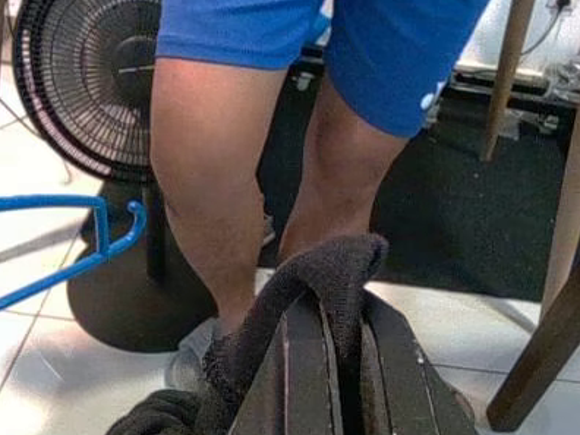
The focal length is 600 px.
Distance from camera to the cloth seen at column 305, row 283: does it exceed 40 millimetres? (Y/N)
Y
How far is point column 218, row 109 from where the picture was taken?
547 millimetres
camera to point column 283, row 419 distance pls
71 millimetres
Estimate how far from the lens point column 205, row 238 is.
653 millimetres
